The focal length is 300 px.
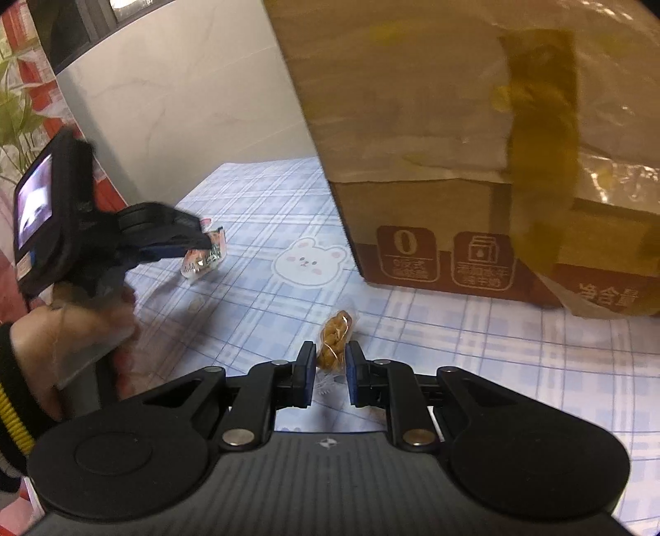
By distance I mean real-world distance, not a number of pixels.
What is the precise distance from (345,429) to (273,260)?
6.35 inches

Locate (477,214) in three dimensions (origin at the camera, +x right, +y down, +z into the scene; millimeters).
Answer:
(71, -27, 133)

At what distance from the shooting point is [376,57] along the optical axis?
9.9 centimetres

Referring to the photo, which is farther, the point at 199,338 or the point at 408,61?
the point at 199,338

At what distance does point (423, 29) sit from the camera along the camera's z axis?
0.270 ft

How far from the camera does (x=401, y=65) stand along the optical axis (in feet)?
0.320

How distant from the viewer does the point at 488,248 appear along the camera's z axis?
0.145 meters

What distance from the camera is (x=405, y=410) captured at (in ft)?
0.220

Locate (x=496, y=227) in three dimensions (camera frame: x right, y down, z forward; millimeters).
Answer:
(81, -22, 133)

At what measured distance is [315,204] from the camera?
1.037ft

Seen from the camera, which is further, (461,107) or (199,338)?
(199,338)

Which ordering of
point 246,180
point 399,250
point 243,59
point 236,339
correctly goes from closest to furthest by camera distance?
1. point 399,250
2. point 236,339
3. point 246,180
4. point 243,59

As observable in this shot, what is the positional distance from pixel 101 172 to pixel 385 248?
86.2cm

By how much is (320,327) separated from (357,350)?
8.5 cm

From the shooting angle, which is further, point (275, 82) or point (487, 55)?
point (275, 82)

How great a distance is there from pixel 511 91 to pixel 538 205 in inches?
2.01

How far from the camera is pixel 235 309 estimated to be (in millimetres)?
240

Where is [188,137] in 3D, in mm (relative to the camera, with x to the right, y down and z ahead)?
(-427, -413, 823)

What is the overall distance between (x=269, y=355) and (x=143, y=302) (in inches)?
7.15

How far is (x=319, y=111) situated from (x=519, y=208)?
0.100 metres

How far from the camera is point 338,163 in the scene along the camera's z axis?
14.8cm

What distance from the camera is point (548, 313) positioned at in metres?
0.155

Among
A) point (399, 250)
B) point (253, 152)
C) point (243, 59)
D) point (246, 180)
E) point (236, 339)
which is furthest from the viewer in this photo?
point (253, 152)
